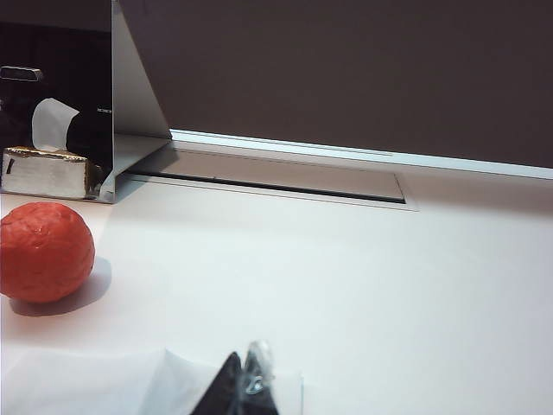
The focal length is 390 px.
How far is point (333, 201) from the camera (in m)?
0.495
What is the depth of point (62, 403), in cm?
23.1
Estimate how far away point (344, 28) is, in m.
0.525
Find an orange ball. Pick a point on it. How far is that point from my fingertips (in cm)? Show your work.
Where the fingertips would meet: at (244, 359), depth ≈ 9.6 cm
Orange ball: at (47, 242), depth ≈ 27.3 cm
Ahead = object depth - fingertip depth = 27.3 - 9.6 = 17.7 cm
Right of the fingertips ≈ -15.3 cm
Down from the fingertips ≈ -1.2 cm
Total distance = √(ahead² + right² + down²) = √(17.7² + (-15.3)² + (-1.2)²) = 23.4 cm
